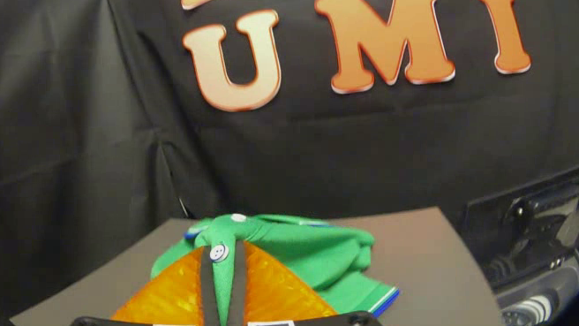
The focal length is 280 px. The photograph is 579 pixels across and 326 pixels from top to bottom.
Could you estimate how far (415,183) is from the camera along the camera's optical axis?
79.5cm

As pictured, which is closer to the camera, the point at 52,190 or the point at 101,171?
the point at 52,190

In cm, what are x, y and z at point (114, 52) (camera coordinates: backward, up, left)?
(-73.5, 41.0, 56.4)

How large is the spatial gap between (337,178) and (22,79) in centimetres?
93.0

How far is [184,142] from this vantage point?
2.963ft

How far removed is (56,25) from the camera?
20.28 inches

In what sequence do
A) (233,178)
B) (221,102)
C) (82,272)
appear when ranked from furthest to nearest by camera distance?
(233,178)
(221,102)
(82,272)

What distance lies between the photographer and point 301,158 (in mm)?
847

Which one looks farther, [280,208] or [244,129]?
[280,208]

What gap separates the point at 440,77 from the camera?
0.683 metres

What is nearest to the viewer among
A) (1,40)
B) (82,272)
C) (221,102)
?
(1,40)

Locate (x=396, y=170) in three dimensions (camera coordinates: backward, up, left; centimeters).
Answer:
(-79.6, -3.5, -31.8)

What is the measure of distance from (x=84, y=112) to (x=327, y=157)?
0.719m

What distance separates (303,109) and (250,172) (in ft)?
0.963

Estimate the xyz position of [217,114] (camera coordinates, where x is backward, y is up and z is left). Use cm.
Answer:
(-84.8, 17.2, 22.1)

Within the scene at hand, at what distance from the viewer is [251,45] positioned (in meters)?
0.746

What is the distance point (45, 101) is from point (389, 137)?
93.9 cm

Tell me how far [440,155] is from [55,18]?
4.045ft

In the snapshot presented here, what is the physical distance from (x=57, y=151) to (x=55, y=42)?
0.367 meters

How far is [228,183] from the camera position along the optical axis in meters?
0.962

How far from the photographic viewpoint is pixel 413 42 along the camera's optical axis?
0.668 meters

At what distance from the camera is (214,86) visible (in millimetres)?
812

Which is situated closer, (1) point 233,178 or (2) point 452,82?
(2) point 452,82
